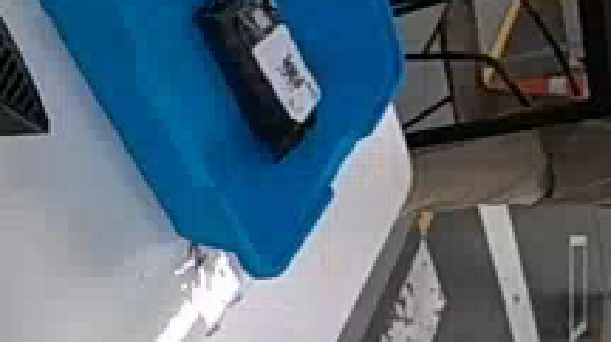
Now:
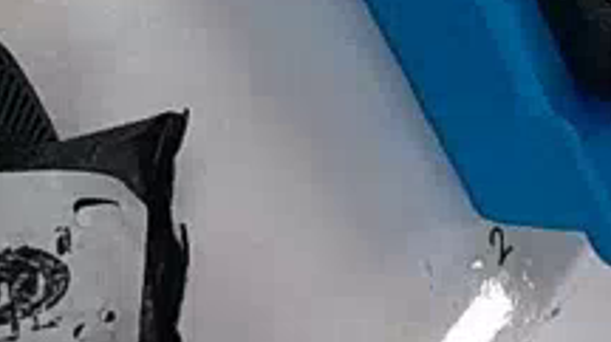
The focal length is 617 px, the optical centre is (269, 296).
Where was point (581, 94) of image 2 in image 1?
[254, 142]
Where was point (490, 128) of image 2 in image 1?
[178, 187]
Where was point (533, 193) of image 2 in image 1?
[208, 231]
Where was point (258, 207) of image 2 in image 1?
[11, 251]
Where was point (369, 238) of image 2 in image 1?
[96, 264]
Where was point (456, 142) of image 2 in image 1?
[159, 190]
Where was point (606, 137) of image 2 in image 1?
[269, 176]
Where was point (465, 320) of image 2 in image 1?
[170, 314]
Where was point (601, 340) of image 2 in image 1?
[271, 316]
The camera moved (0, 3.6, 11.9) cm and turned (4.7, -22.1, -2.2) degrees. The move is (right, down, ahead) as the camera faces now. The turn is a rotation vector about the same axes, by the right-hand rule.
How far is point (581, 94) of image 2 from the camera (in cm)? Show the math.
Same point in image 1: (254, 142)
Lens distortion: small
Without the rotation = (254, 142) rotated by (-4.7, 22.1, 2.2) degrees = (506, 191)
Shift in y = 191 − 94 = 97 px
Pixels from centre = 191 − 296 = -105 px
Depth = (focal length × move down − pixels from centre × move ahead) / shift = (617 × 3.6 − (-105) × 11.9) / 97 = (2221.2 − (-1249.5)) / 97 = 3470.7 / 97 = 35.8 cm
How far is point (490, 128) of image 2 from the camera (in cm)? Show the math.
Same point in image 1: (178, 187)
Lens distortion: small
Without the rotation = (178, 187) rotated by (-4.7, 22.1, 2.2) degrees = (423, 239)
Shift in y = 239 − 128 = 111 px
Pixels from centre = 239 − 296 = -57 px
Depth = (focal length × move down − pixels from centre × move ahead) / shift = (617 × 3.6 − (-57) × 11.9) / 111 = (2221.2 − (-678.3)) / 111 = 2899.5 / 111 = 26.1 cm
